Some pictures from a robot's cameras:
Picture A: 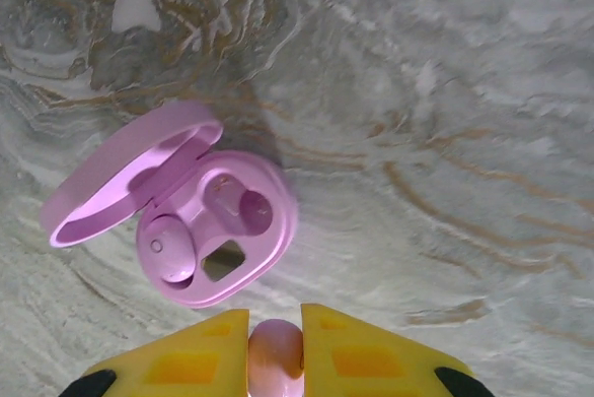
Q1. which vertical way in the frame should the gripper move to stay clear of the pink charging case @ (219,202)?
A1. Down

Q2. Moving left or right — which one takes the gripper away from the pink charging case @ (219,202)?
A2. Right

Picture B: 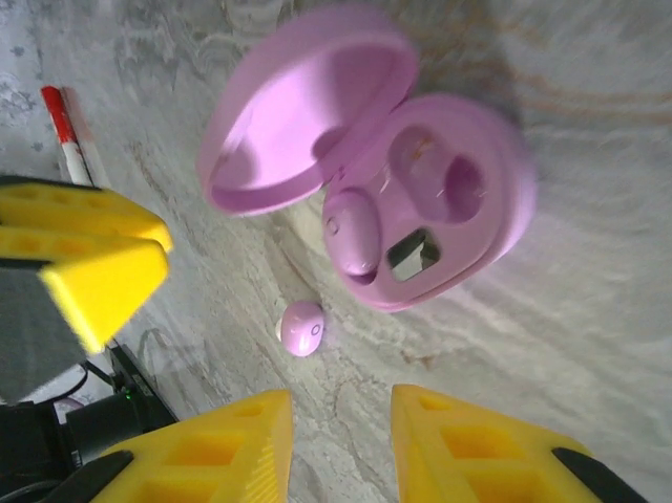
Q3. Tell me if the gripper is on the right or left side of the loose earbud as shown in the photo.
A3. Right

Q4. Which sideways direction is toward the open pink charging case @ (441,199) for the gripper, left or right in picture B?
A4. Right

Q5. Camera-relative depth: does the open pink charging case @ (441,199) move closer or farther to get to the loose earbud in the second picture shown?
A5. Farther

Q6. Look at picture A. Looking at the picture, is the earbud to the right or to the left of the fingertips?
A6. Left

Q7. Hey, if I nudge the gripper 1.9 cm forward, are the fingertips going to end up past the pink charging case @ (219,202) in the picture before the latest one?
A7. Nope

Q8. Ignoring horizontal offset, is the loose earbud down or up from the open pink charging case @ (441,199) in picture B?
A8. Down

